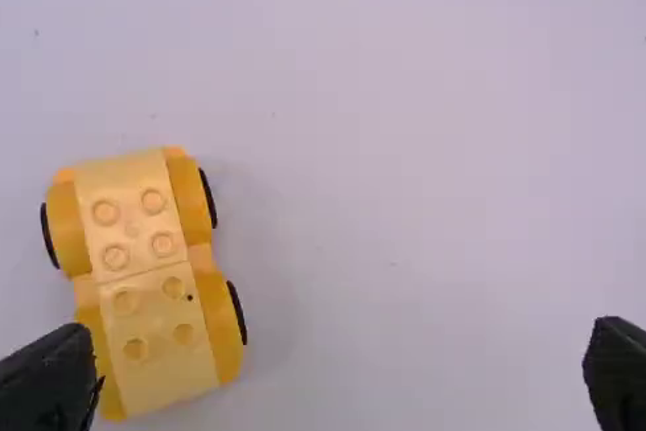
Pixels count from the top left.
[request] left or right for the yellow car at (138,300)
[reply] Left.
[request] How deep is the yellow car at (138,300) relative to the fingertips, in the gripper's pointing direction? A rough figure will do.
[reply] 7 centimetres.
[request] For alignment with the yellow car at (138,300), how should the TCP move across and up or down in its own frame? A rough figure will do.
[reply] 7 centimetres to the left and 5 centimetres down.
